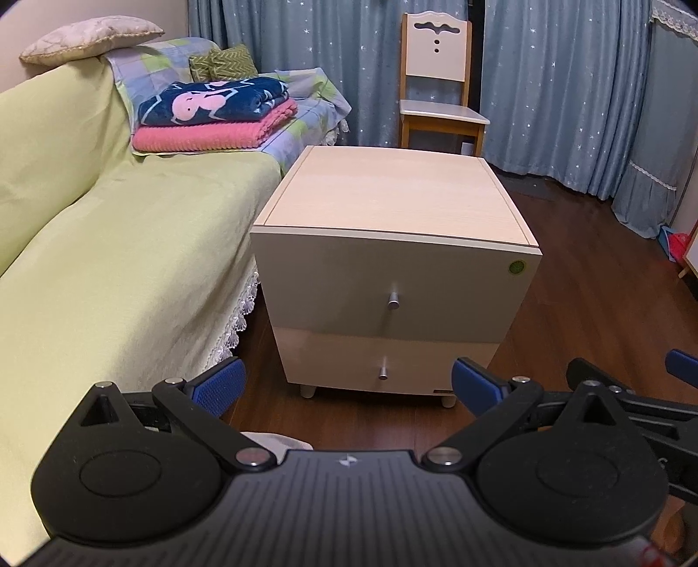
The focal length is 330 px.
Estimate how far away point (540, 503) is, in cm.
4.3
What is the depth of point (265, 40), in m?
1.484
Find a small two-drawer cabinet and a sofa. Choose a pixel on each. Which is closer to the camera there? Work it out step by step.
Small two-drawer cabinet: pixel (393, 279), depth ≈ 47.7 cm
Sofa: pixel (109, 244), depth ≈ 57.4 cm
Comparison: 47.7 < 57.4
Answer: small two-drawer cabinet
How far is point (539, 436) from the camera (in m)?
0.061
